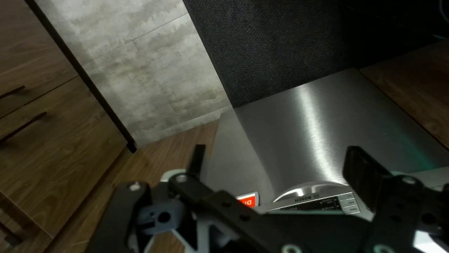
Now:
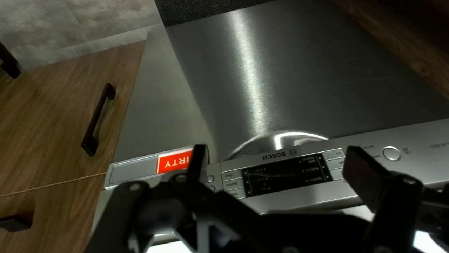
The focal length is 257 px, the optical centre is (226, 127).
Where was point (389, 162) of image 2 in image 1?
hidden
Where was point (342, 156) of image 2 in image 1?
[352, 197]
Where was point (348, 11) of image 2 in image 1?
[377, 82]
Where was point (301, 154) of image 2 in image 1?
[322, 197]
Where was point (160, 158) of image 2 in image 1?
hidden
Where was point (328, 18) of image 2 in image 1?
[358, 90]
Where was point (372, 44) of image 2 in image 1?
[391, 110]
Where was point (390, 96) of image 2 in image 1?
[399, 152]
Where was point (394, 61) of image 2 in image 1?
[407, 123]
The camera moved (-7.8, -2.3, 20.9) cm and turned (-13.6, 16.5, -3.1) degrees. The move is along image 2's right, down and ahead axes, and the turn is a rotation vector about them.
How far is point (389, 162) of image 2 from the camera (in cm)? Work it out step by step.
Match in image 1: hidden, so can't triangulate
Depth ≈ 34.7 cm
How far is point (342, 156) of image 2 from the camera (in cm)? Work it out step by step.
Match in image 1: (352, 197)
Lens distortion: small
Without the rotation = (352, 197) rotated by (13.6, -16.5, 3.1) degrees = (265, 135)
Disparity in x = 265 - 342 = -77 px
Pixels from centre = 265 - 226 = 39 px
Depth = (focal length × move right - pixels from centre × move ahead) / disparity = (257 × (-7.8) - 39 × 20.9) / (-77) = (-2004.6 - 815.1) / (-77) = -2819.7 / (-77) = 36.6 cm
